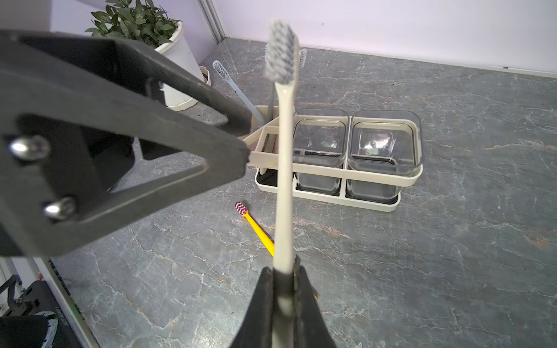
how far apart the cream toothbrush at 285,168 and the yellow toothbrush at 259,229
Roughly 235 mm.
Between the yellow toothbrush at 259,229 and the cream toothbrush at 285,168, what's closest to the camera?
The cream toothbrush is nearer.
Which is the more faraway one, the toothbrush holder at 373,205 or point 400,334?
It's the toothbrush holder at 373,205.
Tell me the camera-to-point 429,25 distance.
Somewhere near 391 mm.
